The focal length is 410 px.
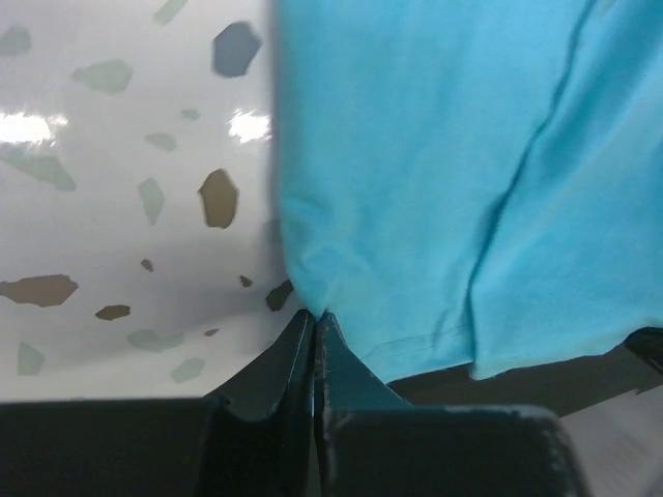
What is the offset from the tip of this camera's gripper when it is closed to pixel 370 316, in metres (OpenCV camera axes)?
(0.021, 0.002, 0.016)

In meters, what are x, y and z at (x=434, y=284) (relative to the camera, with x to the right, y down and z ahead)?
(0.041, 0.014, 0.172)

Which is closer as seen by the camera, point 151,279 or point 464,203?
point 151,279

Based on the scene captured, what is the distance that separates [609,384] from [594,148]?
0.25 m

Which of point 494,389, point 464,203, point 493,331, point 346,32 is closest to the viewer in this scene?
point 346,32

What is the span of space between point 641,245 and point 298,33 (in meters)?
0.20

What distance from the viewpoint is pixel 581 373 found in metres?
0.30

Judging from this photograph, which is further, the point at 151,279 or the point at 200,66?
the point at 151,279

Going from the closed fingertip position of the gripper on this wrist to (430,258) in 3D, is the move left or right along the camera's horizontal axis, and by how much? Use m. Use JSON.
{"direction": "right", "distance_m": 0.046}

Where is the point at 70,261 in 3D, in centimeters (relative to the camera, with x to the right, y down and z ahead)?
(-8.2, 0.3, 12.3)

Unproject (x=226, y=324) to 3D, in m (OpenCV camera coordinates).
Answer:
(-0.044, 0.028, 0.157)

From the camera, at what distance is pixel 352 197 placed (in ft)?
0.46

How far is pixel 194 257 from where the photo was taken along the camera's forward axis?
0.14 m

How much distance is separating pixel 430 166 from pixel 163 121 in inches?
3.55

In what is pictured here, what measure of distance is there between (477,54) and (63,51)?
12.1 centimetres

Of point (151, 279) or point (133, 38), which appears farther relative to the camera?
point (151, 279)

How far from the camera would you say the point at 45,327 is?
130mm

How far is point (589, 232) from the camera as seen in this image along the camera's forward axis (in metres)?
0.19

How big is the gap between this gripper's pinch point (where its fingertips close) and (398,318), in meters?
0.04

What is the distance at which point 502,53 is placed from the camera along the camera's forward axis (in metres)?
0.14

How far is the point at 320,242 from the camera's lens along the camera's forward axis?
0.14 m

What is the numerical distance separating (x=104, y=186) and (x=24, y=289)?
41 millimetres

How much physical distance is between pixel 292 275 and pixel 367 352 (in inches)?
2.15

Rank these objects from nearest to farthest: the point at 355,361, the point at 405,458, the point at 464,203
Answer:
1. the point at 405,458
2. the point at 355,361
3. the point at 464,203

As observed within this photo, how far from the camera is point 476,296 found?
17.9cm

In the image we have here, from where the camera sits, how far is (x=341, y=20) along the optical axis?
4.51 inches

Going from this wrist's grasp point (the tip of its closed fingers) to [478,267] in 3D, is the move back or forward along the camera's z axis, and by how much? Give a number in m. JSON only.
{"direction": "forward", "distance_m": 0.028}
